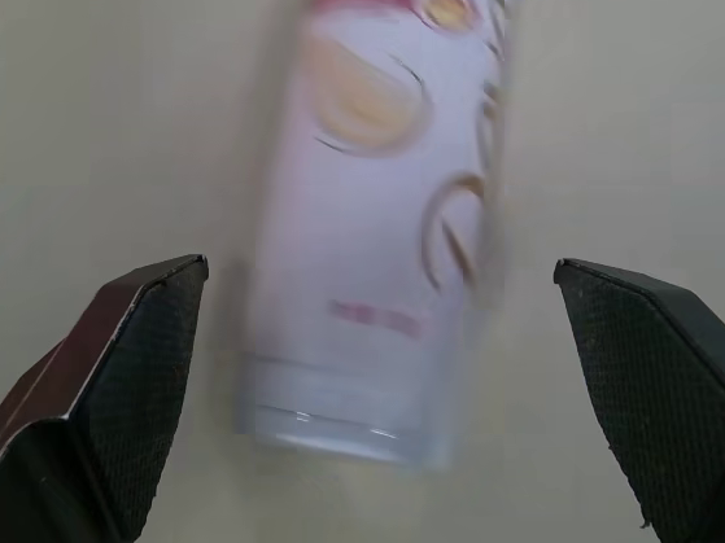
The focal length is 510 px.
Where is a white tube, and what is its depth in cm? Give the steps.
Location: (368, 246)
Endpoints: (274, 168), (484, 203)
Apparent span = √((484 - 274)² + (203 - 168)²) = 213 px
Physical span ≈ 4.6 cm
Distance from the camera = focal length × physical span / apparent span = 510 × 4.6 / 213 = 11.0 cm
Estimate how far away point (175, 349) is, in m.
0.08
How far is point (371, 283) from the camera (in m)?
0.10
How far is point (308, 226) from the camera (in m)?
0.10
